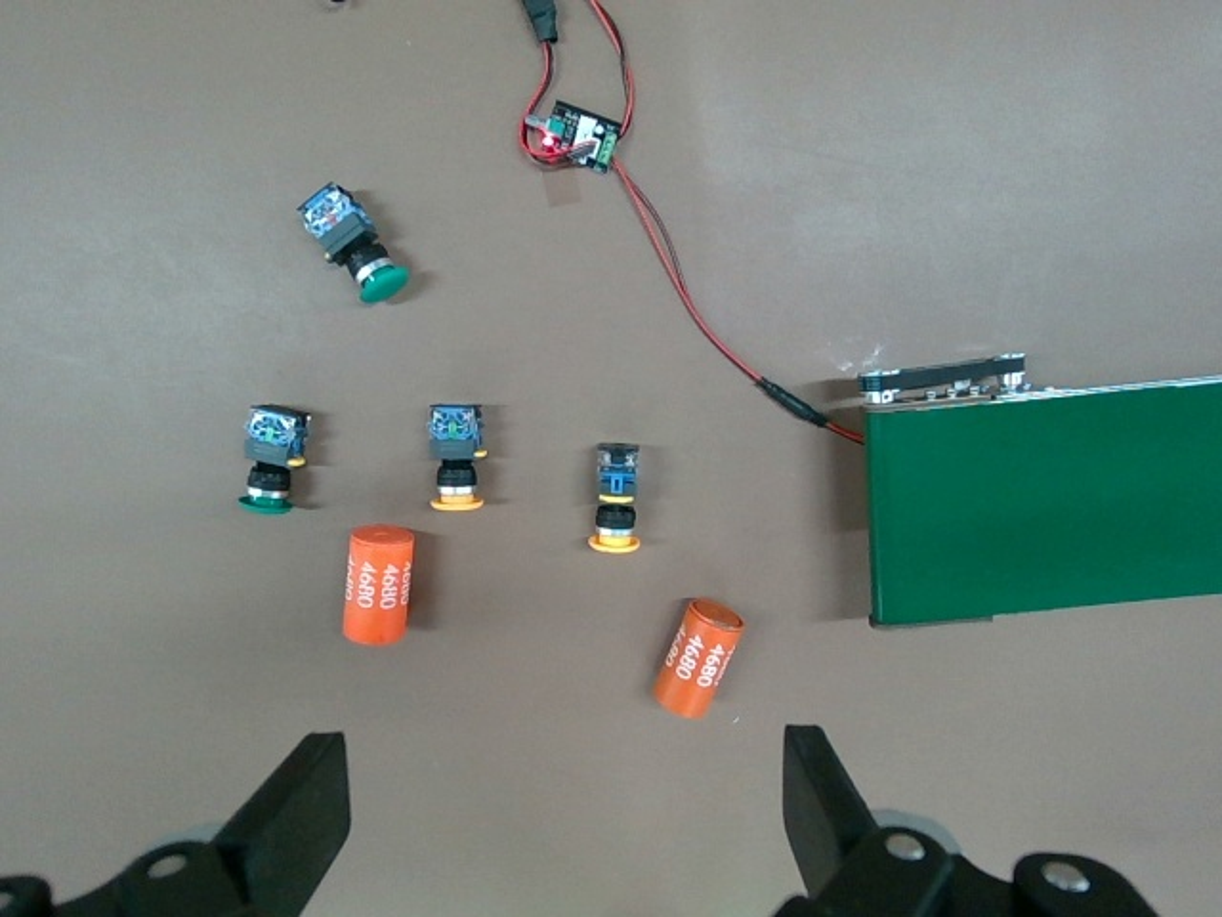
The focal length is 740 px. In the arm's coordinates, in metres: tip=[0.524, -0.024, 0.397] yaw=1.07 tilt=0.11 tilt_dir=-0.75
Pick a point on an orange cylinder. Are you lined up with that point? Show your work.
Orange cylinder: at (711, 629)
Going straight down, the gripper lands at: (616, 450)
Gap right in the image ≈ 0.067 m
Gap up in the image ≈ -0.133 m
Image right, in the arm's axes = (cos(yaw), sin(yaw)) = (cos(1.07), sin(1.07)) = (0.480, 0.877)
Image up, in the arm's axes = (-sin(yaw), cos(yaw)) = (-0.877, 0.480)
Move = gap right × image right + gap up × image up = 0.067 × (0.480, 0.877) + (-0.133) × (-0.877, 0.480) = (0.149, -0.005) m
Goal = tip + move = (0.524, -0.024) + (0.149, -0.005) = (0.673, -0.029) m
Distance to move = √(0.149² + (-0.005)²) = 0.149 m
Lined up (within 0.02 m)? 0.149 ≥ 0.02, so no
